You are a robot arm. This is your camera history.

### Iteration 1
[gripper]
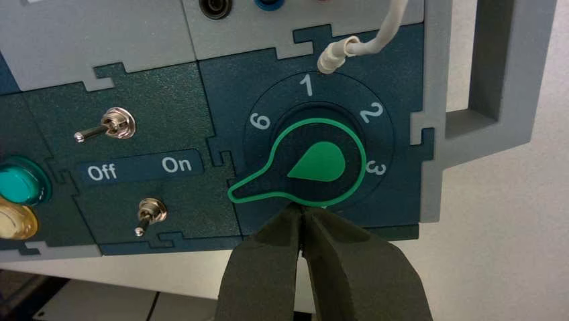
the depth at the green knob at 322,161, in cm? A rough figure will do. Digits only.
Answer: 12
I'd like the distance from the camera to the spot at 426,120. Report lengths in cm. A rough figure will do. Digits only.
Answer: 13

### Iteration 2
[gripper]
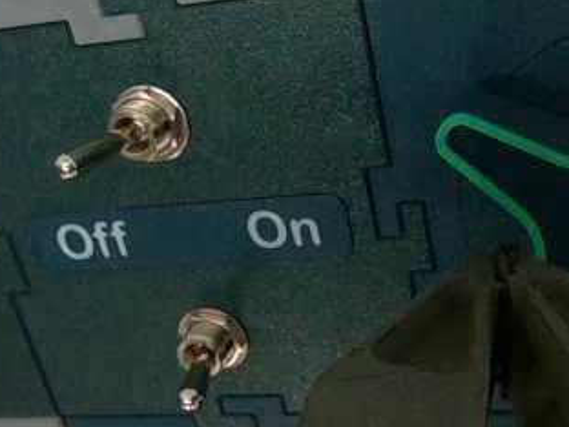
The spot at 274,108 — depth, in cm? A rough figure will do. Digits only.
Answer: 16
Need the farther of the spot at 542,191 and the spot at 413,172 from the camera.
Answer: spot at 413,172
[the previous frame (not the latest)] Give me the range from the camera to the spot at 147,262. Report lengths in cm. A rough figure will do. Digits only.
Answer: 31
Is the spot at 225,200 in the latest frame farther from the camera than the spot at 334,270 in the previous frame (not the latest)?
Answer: yes
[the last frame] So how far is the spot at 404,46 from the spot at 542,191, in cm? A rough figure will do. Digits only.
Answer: 4
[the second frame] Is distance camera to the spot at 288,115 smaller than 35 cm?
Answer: yes
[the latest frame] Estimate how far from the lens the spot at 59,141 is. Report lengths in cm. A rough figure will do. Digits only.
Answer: 18
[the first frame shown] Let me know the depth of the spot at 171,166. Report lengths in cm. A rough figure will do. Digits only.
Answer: 16
